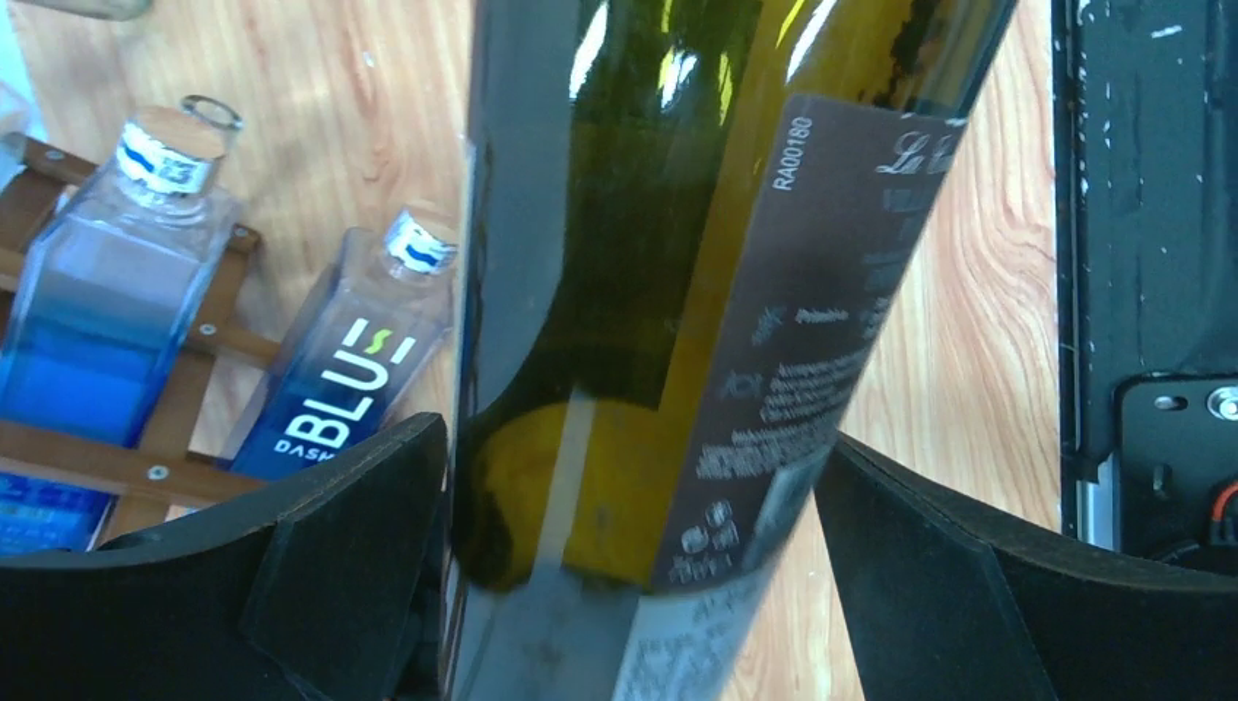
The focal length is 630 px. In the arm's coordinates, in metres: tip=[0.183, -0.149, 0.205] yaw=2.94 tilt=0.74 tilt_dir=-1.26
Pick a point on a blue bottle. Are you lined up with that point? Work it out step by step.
Blue bottle: at (371, 324)
Spot straight below the gripper: (627, 435)
Error right in the picture ≈ -0.180 m
Error up in the picture ≈ -0.008 m, after correcting for the viewing angle (in raw pixels, the point is above the landing spot)
Picture right, in the arm's axes = (cos(yaw), sin(yaw)) = (cos(2.94), sin(2.94)) = (-0.980, 0.200)
Picture up, in the arm's axes = (-sin(yaw), cos(yaw)) = (-0.200, -0.980)
Move = error right * picture right + error up * picture up = -0.180 * (-0.980, 0.200) + (-0.008) * (-0.200, -0.980) = (0.178, -0.028) m
New position = tip + move = (0.183, -0.149) + (0.178, -0.028) = (0.361, -0.177) m
Length of the move = sqrt(0.178^2 + (-0.028)^2) = 0.180 m
Lined up (within 0.02 m)? 0.180 >= 0.02, so no
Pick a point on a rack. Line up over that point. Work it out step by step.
Rack: at (156, 475)
Spot straight below the gripper: (627, 435)
Error right in the picture ≈ -0.259 m
Error up in the picture ≈ -0.077 m
Picture right, in the arm's axes = (cos(yaw), sin(yaw)) = (cos(2.94), sin(2.94)) = (-0.980, 0.200)
Picture up, in the arm's axes = (-sin(yaw), cos(yaw)) = (-0.200, -0.980)
Move = error right * picture right + error up * picture up = -0.259 * (-0.980, 0.200) + (-0.077) * (-0.200, -0.980) = (0.269, 0.024) m
New position = tip + move = (0.183, -0.149) + (0.269, 0.024) = (0.452, -0.125) m
Length of the move = sqrt(0.269^2 + 0.024^2) = 0.270 m
Lined up already (within 0.02 m)? 0.270 >= 0.02, so no
